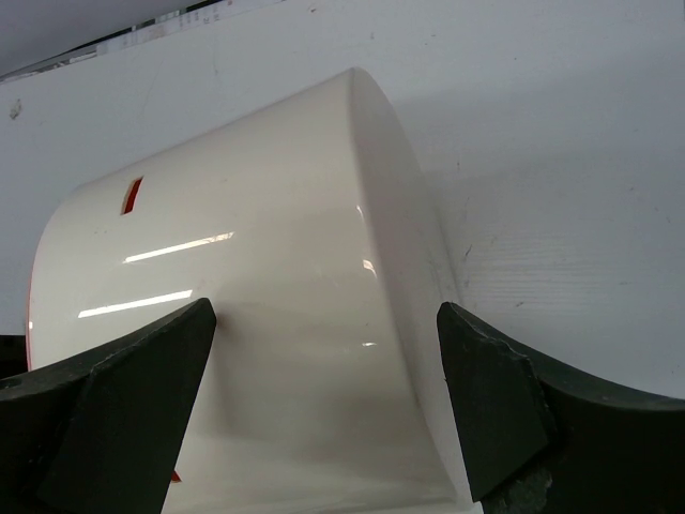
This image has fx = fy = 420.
the cream-white drum @ x=269, y=322 horizontal offset from tool tip = Left: 2cm.
viewer distance to the cream-white drum @ x=269, y=322 = 14cm.
